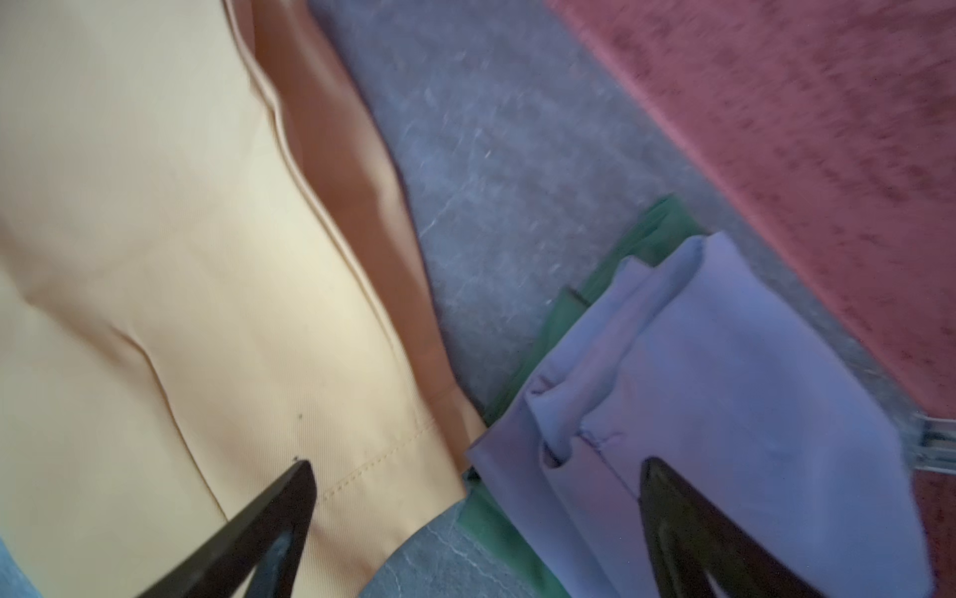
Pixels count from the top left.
Fingertips: closer than 90 millimeters to the green skirt located at [569, 321]? Return a boolean. -> false
How far apart are the jaw tips and the lavender skirt located at [725, 387] in millimeters? -> 173
